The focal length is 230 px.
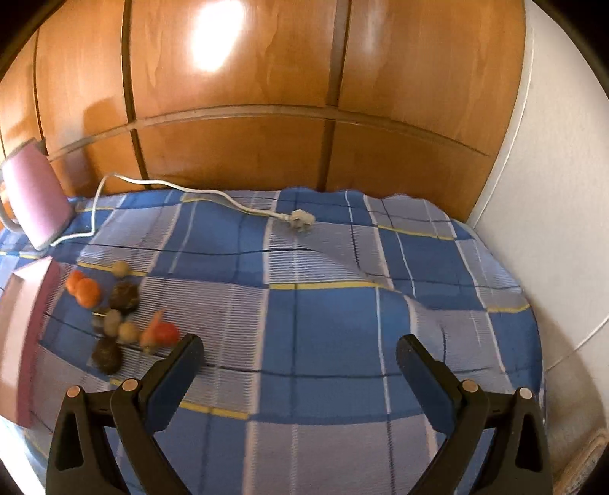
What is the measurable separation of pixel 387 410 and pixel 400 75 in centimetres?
47.7

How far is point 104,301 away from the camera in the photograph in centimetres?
24.0

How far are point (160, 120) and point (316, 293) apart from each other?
429 millimetres

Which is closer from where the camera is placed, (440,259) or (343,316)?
(343,316)

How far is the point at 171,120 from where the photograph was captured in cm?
33.1

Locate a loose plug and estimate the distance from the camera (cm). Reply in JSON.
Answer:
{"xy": [303, 220], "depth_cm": 34.4}

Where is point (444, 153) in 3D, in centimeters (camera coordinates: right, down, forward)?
(29.3, -22.7, 36.8)

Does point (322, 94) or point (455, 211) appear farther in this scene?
point (455, 211)

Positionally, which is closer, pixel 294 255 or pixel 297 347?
pixel 297 347

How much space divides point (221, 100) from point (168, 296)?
32.9cm

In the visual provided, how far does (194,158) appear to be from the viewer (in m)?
0.391

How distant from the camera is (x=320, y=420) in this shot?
18.5 centimetres

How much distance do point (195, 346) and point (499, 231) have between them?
1.943 feet

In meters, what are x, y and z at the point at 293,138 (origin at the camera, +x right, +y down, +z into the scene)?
(-0.011, -0.226, 0.374)

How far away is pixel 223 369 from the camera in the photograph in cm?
21.2

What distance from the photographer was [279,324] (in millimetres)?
254

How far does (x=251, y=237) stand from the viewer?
1.021ft

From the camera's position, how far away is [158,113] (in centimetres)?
31.2

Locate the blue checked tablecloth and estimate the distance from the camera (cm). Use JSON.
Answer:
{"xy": [324, 324], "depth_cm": 25.7}
